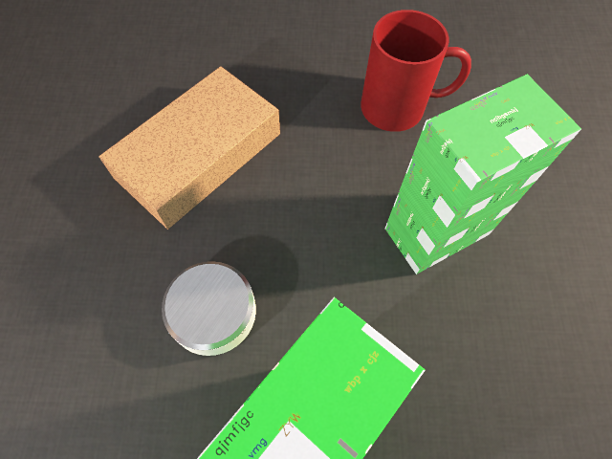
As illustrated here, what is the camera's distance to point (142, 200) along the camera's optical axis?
1.562ft

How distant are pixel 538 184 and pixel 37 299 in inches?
21.74

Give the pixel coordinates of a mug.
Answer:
(405,81)

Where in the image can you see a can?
[208, 308]

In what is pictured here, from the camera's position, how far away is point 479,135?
1.084ft

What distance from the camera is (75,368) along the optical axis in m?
0.43

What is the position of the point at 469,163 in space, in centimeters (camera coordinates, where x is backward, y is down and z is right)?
(-32.0, -4.5, 11.3)

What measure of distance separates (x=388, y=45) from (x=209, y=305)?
352 mm

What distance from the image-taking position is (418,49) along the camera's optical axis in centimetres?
53.0

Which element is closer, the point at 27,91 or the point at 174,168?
the point at 174,168

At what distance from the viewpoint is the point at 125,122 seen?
1.833ft

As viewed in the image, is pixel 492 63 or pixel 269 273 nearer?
pixel 269 273

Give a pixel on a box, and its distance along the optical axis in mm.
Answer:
(475, 169), 318 mm

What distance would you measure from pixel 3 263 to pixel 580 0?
81.6cm

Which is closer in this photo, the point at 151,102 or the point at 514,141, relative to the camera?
the point at 514,141

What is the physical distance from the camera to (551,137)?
0.33 m

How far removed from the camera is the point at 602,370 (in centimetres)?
43.9

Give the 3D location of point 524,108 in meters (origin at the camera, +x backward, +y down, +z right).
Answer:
(-0.341, -0.089, 0.161)

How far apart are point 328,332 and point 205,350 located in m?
0.20

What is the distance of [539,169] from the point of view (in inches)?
14.69
